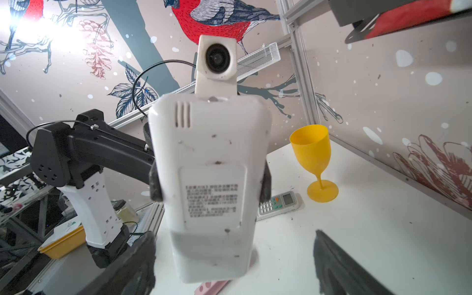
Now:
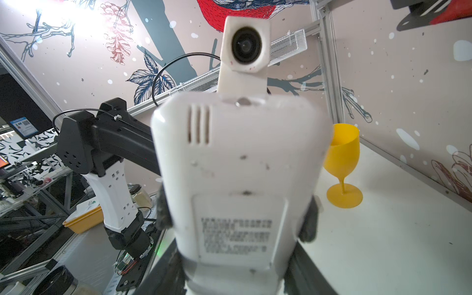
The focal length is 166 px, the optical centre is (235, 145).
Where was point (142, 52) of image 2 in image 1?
[124, 66]
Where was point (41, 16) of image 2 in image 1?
[15, 33]
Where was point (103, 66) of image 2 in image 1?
[83, 81]
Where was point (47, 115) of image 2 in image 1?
[20, 133]
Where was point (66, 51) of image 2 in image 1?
[42, 67]
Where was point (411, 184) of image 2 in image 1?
[378, 174]
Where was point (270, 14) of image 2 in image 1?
[246, 29]
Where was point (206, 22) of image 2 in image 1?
[186, 37]
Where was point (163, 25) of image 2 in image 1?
[143, 41]
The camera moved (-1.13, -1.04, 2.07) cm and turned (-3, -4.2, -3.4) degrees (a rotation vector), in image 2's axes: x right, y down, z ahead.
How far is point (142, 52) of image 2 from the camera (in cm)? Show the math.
Match in image 1: (124, 66)
Lens distortion: small, but non-square pixels can throw off triangulation
Estimated depth ≈ 59.0 cm
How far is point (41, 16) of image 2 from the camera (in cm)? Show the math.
Match in image 1: (15, 33)
Lens distortion: small, but non-square pixels can throw off triangulation
Estimated depth ≈ 54.0 cm
